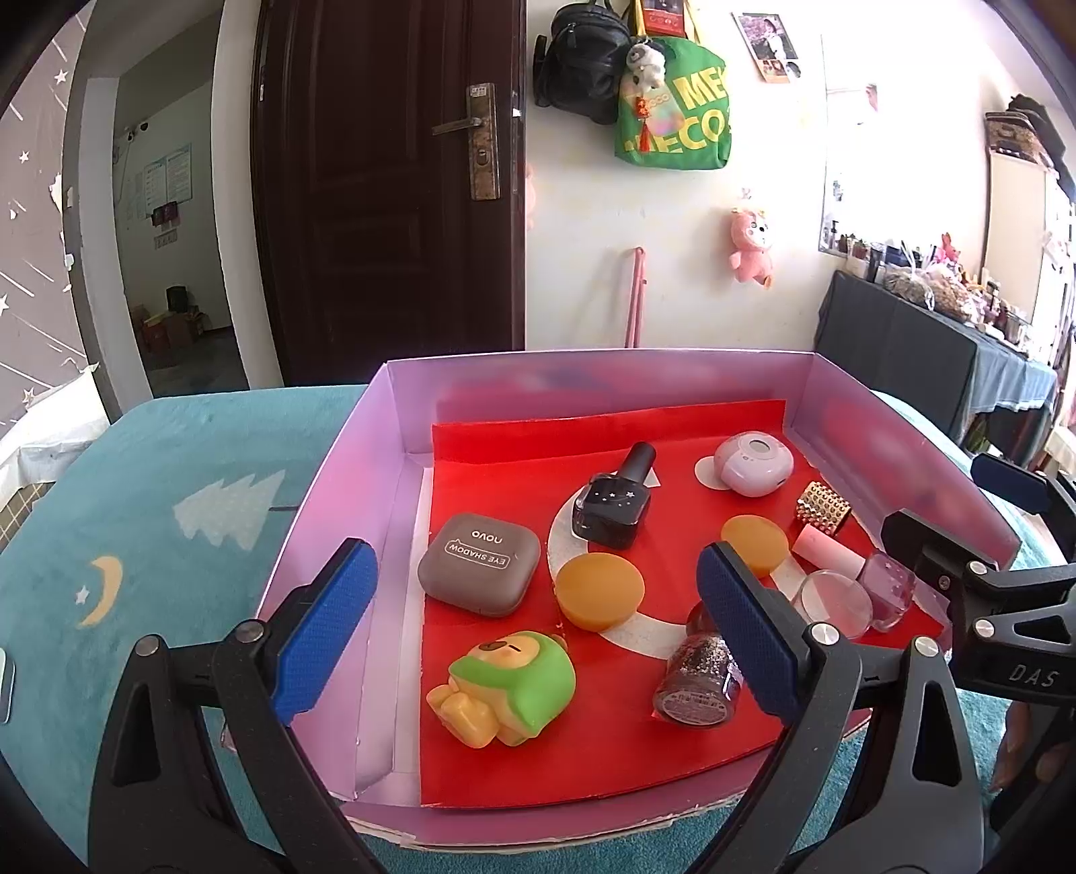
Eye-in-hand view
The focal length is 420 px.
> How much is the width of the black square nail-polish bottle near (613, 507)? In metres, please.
0.032 metres
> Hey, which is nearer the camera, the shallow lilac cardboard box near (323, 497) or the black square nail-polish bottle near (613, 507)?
the shallow lilac cardboard box
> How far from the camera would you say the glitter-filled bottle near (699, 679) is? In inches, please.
4.4 inches
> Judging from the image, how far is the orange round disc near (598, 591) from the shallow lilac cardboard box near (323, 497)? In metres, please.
0.115 metres
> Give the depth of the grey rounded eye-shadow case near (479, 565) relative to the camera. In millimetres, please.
170 millimetres
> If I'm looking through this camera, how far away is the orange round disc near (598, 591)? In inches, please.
6.3 inches
